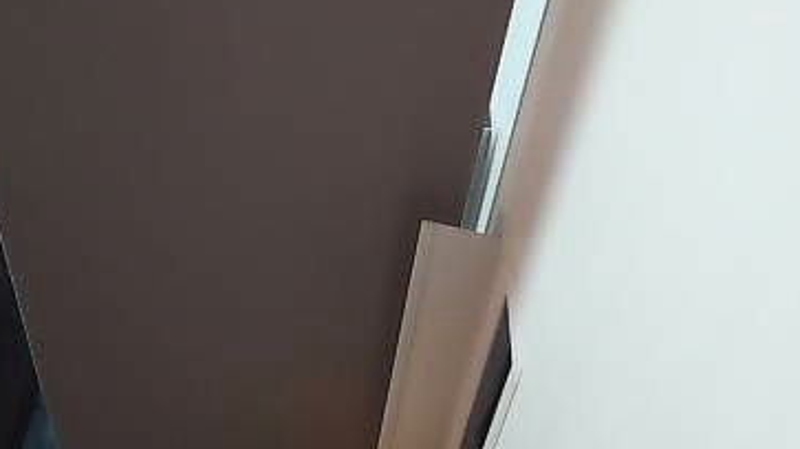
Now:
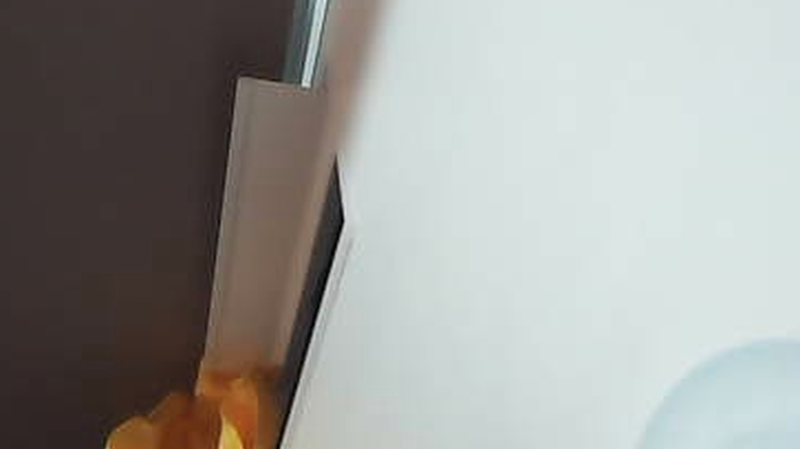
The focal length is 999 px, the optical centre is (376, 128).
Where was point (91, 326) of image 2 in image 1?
[272, 429]
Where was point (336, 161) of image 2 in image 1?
[506, 302]
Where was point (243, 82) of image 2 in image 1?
[425, 225]
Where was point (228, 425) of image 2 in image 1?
out of view
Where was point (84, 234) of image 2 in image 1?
[275, 345]
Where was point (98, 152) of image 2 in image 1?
[293, 274]
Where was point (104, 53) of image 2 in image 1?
[307, 191]
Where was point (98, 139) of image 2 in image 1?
[294, 263]
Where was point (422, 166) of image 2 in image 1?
[584, 328]
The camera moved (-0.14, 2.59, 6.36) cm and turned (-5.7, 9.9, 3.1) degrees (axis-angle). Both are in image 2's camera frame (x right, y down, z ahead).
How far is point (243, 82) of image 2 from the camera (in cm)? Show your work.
Match in image 1: (425, 225)
Lens distortion: small
With the camera's turn undone = (425, 225) rotated by (5.7, -9.9, -3.1) degrees = (254, 127)
Disparity in y = 127 - 82 = 45 px
Pixels from centre = 127 - 128 = -1 px
Depth = (focal length × move down - pixels from centre × move ahead) / disparity = (999 × 2.59 - (-1) × 6.36) / 45 = (2587.41 - (-6.36)) / 45 = 2593.77 / 45 = 57.6 cm
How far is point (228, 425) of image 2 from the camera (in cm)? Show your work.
Match in image 1: out of view, so can't triangulate
Estimated depth ≈ 79.4 cm
